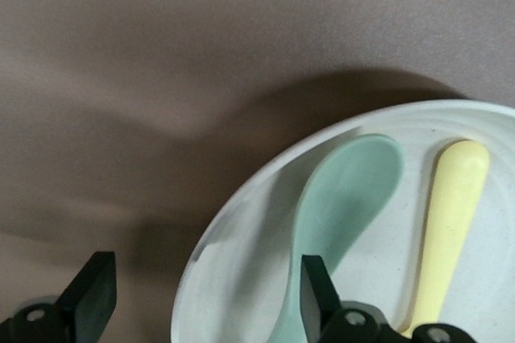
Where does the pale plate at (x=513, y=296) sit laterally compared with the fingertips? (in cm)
right: 16.0 cm
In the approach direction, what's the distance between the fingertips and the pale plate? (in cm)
5.9 cm
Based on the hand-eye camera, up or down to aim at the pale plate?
down
